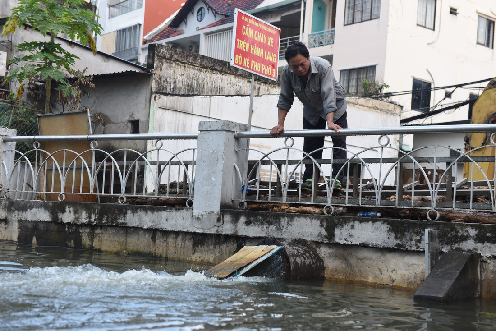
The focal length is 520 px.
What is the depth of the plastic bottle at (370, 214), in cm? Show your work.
Opposite edges: (356, 214), (381, 214)
Actual size ≈ 23.5 cm
Apparent size = 381 - 356 = 25 px
Distance from the camera = focal length · actual size / apparent size = 520 · 23.5 / 25 = 488.8 cm
